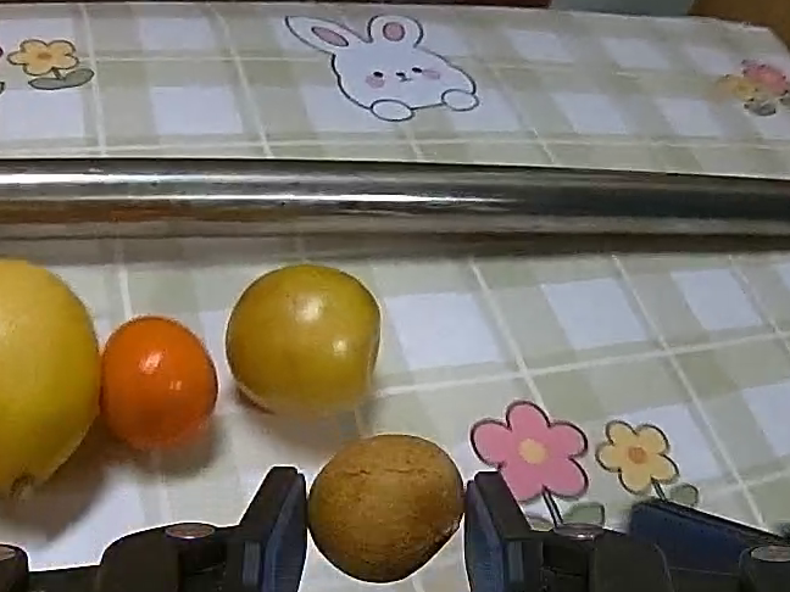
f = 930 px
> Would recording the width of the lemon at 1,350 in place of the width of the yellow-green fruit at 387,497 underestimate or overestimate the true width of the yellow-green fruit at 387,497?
overestimate
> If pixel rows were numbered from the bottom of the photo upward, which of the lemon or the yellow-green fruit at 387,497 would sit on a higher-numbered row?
the lemon
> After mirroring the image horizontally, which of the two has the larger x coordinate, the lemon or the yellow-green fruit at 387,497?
the lemon
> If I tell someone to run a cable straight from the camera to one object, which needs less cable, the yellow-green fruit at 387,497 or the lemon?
the yellow-green fruit
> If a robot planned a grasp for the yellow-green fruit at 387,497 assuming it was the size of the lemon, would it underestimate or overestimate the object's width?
overestimate
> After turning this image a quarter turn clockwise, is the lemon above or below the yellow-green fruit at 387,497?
above
